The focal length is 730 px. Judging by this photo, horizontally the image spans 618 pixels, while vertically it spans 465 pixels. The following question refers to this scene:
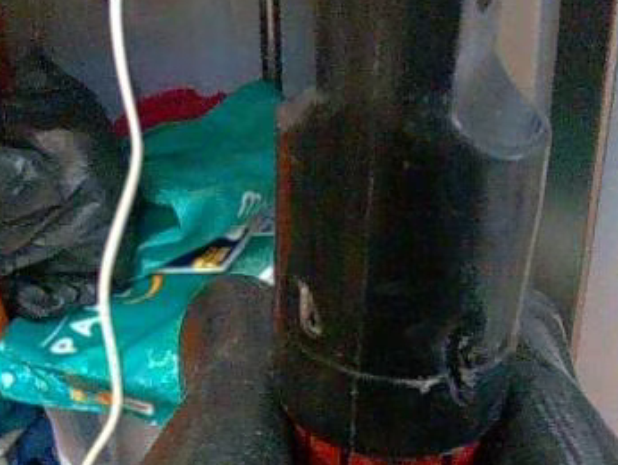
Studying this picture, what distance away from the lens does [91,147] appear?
1.994 ft

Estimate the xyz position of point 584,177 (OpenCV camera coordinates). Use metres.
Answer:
(0.139, -0.027, 0.369)

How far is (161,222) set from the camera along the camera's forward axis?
0.66 metres

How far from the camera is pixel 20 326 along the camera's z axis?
0.61m

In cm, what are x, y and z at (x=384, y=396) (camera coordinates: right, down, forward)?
(0.7, 1.4, 6.2)

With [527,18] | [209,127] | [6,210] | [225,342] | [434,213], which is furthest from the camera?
[209,127]

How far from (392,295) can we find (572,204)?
1.147ft

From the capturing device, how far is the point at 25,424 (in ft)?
2.33

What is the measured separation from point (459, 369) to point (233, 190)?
62.4 cm

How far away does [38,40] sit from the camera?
891 millimetres

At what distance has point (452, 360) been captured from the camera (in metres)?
0.06

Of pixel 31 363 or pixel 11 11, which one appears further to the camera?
pixel 11 11

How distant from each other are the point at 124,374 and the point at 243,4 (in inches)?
20.29

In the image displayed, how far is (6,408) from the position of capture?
2.301ft

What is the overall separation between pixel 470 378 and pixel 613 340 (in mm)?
392

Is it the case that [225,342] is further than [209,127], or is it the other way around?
[209,127]

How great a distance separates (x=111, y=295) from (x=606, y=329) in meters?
0.41

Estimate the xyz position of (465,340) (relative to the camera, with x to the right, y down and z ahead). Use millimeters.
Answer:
(13, 9, 61)

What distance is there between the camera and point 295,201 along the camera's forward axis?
0.06 m

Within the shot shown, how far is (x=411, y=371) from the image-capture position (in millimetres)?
61

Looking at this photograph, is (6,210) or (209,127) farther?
(209,127)

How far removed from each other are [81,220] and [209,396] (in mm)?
548

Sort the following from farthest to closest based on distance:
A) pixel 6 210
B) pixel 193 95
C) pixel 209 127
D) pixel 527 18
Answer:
pixel 193 95 → pixel 209 127 → pixel 6 210 → pixel 527 18
